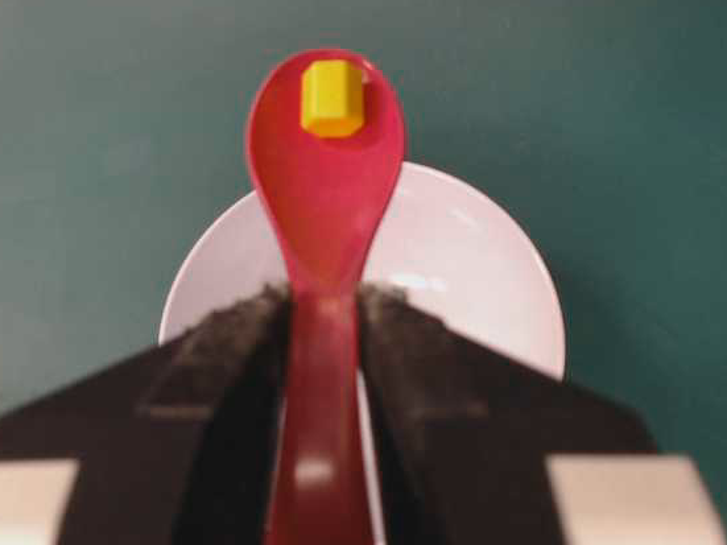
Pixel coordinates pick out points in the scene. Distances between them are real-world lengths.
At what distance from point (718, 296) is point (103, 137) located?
31.1 cm

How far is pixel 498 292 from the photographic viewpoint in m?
0.354

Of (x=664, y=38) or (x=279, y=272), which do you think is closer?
(x=279, y=272)

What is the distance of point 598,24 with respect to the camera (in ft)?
1.467

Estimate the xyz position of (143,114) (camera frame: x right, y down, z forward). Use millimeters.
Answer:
(-117, -84, 451)

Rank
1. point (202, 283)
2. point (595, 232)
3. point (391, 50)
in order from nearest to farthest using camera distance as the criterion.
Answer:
point (202, 283) → point (595, 232) → point (391, 50)

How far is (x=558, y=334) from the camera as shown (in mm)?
311

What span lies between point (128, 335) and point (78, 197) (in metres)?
0.084

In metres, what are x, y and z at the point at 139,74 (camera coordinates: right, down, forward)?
(-0.122, -0.108, 0.463)

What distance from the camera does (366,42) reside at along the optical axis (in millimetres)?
456

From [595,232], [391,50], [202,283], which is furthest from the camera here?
[391,50]

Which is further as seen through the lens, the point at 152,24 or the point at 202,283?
the point at 152,24

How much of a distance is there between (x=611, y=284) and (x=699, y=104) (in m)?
0.107

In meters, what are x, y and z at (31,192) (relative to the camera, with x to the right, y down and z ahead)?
(-0.172, -0.042, 0.438)

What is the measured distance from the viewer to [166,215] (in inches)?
16.72

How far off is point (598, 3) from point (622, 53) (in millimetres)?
34

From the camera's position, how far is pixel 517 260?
33.4cm

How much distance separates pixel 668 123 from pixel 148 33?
27.9cm

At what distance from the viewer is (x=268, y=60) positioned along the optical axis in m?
0.458

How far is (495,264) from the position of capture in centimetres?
35.1

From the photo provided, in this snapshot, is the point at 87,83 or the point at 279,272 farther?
the point at 87,83

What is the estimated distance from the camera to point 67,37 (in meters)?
0.479

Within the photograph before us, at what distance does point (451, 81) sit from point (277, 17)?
105mm
